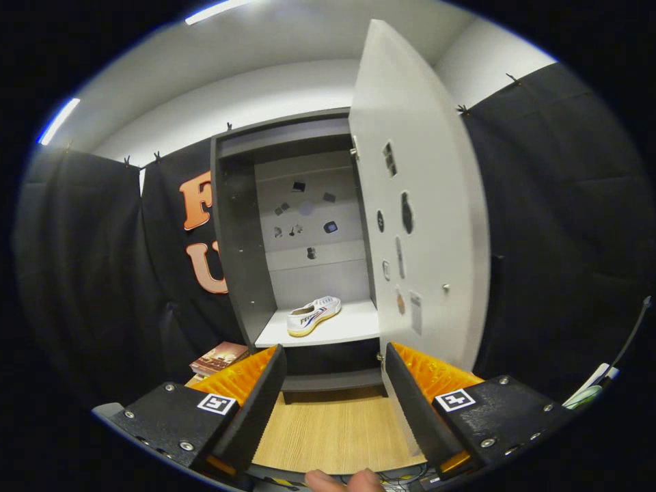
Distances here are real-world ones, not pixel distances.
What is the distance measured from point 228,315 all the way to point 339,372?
0.741 meters

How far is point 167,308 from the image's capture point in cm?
101.8

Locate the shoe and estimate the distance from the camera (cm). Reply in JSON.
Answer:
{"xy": [313, 315], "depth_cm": 59.9}

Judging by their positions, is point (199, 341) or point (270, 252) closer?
point (270, 252)

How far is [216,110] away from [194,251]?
3.832 feet

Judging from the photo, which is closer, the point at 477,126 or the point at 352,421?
the point at 352,421

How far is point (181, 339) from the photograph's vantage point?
1003mm

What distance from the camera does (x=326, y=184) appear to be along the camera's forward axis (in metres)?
0.811

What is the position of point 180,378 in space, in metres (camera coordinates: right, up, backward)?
(-0.878, -0.869, -0.857)

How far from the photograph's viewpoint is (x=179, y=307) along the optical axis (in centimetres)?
105.7

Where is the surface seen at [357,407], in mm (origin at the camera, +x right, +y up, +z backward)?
(87, -580, -520)

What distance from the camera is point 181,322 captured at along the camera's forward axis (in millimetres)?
1047

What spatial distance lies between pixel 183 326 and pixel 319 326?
985 millimetres

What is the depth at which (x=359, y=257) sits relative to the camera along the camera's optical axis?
808 mm

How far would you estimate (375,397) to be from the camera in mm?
558

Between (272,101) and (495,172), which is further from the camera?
(272,101)

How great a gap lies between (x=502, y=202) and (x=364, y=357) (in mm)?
1040

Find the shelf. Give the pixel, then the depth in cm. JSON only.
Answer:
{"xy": [344, 328], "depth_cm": 57.1}

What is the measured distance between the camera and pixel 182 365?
919mm

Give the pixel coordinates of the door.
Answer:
(423,205)
